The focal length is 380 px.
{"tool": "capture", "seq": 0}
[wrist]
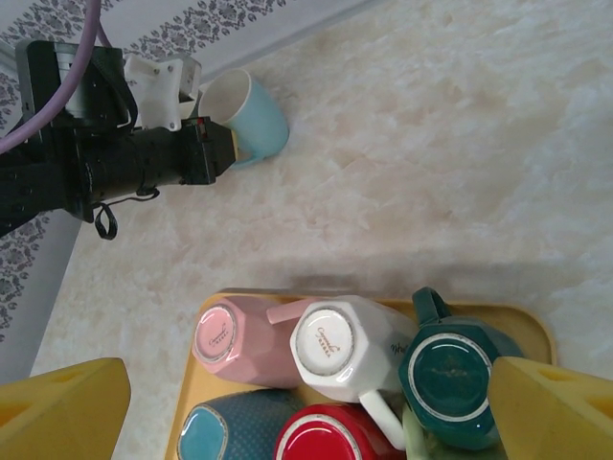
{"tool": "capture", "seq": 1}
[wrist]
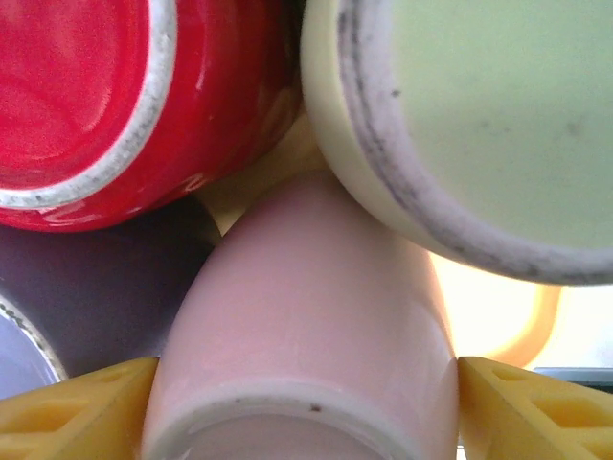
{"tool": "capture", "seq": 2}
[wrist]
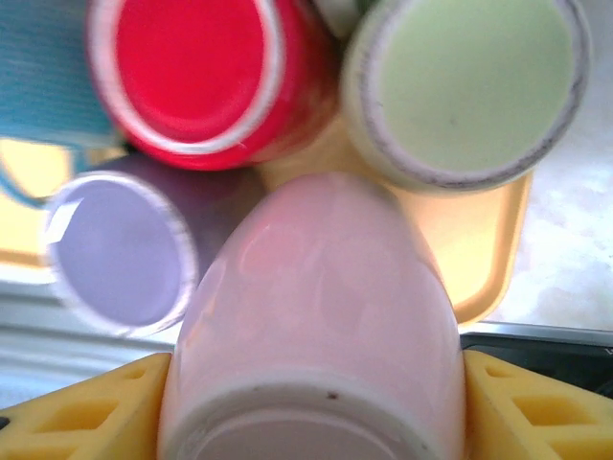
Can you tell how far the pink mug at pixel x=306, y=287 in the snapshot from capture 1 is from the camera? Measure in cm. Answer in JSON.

{"result_cm": 7.0}

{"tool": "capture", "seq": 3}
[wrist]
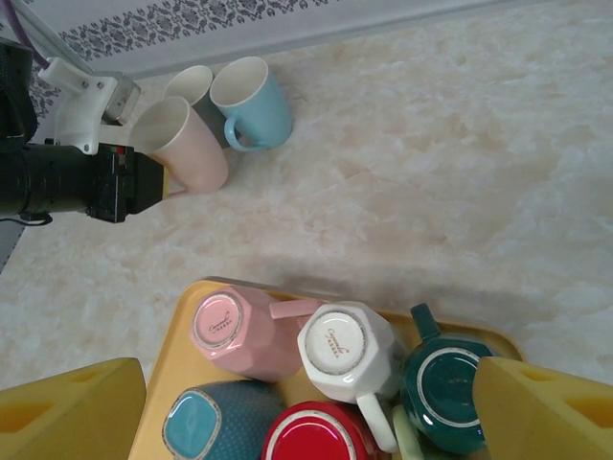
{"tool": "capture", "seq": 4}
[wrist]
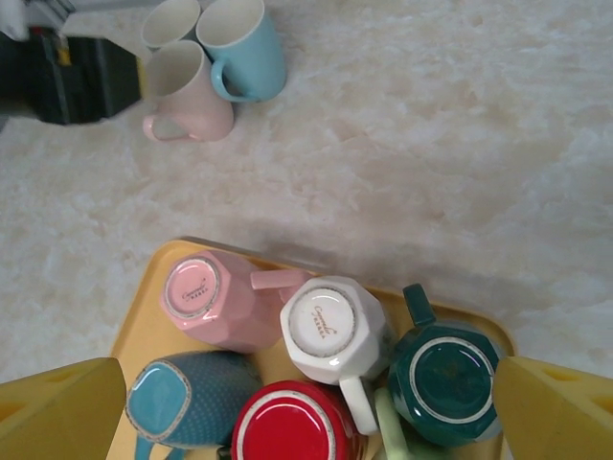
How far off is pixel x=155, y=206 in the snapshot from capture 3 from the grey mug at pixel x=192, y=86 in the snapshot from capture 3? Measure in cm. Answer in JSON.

{"result_cm": 18.7}

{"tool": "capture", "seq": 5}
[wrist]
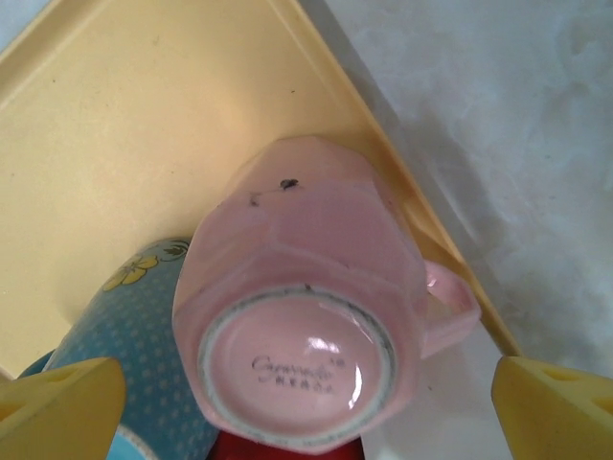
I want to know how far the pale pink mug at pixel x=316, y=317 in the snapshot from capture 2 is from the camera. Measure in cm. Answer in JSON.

{"result_cm": 7.3}

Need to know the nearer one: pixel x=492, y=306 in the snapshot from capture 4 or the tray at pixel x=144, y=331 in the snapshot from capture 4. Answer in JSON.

{"result": "pixel x=492, y=306 in the snapshot from capture 4"}

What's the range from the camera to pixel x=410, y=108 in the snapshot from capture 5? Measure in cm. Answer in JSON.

{"result_cm": 17.6}

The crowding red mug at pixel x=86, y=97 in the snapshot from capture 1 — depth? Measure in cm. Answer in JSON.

{"result_cm": 6.3}

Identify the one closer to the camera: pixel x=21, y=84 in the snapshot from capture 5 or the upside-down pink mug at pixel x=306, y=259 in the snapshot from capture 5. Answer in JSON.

{"result": "upside-down pink mug at pixel x=306, y=259 in the snapshot from capture 5"}

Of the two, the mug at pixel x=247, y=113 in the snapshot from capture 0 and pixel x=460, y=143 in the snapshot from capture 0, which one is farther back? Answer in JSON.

{"result": "mug at pixel x=247, y=113 in the snapshot from capture 0"}

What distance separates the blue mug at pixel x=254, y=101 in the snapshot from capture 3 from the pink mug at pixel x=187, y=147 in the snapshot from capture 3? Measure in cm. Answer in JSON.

{"result_cm": 10.3}

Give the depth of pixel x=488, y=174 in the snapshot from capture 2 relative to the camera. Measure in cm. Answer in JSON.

{"result_cm": 10.1}

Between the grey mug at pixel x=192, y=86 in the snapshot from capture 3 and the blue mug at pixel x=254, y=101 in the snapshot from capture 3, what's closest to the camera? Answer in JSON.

{"result": "blue mug"}

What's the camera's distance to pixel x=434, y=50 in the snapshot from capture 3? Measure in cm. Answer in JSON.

{"result_cm": 51.5}

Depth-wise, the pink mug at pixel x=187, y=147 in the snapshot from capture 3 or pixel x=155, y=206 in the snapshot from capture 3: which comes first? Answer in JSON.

{"result": "pink mug at pixel x=187, y=147 in the snapshot from capture 3"}

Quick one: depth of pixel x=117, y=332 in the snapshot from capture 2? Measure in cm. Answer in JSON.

{"result_cm": 16.7}

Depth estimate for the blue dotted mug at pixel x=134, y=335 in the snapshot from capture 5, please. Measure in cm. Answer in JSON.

{"result_cm": 13.1}

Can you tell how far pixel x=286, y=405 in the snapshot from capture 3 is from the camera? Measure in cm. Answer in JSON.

{"result_cm": 37.4}

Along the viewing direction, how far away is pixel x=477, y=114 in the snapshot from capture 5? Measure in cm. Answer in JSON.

{"result_cm": 17.7}

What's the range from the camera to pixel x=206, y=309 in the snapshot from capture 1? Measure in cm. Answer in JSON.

{"result_cm": 7.3}

